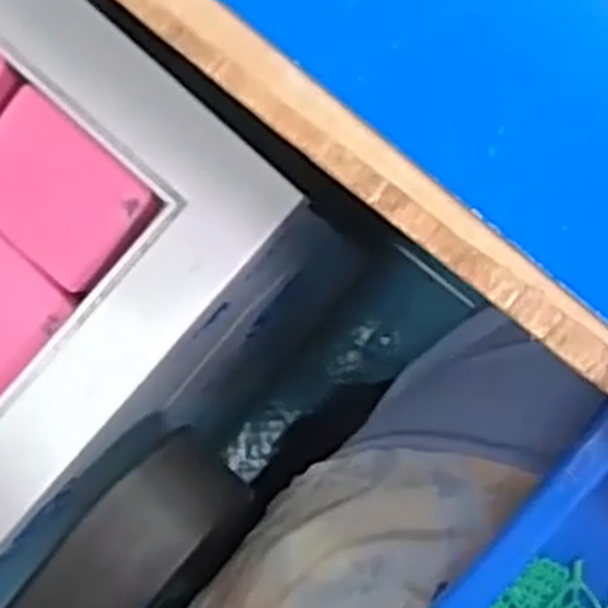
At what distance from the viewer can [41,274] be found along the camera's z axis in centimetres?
42.5

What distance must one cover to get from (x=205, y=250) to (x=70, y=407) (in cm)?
8.3

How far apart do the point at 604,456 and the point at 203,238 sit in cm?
18.0

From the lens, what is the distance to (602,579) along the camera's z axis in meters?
0.365

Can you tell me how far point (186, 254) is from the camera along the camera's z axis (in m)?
0.394

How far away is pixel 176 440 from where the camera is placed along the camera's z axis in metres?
0.428

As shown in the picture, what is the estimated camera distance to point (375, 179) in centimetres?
23.2

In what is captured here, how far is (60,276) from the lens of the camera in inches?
16.66

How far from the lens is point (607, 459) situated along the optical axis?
0.287 metres

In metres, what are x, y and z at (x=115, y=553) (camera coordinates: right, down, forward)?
(-0.076, 0.103, 0.412)

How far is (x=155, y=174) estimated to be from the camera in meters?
0.394

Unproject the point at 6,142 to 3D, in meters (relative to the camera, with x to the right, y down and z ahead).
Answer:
(-0.121, -0.066, 0.425)

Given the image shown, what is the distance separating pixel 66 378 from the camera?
0.403 m

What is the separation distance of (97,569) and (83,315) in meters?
0.104

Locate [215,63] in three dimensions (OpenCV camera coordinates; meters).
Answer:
(-0.020, -0.056, 0.238)

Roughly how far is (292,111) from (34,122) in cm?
21.6

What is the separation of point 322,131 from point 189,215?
6.51 inches
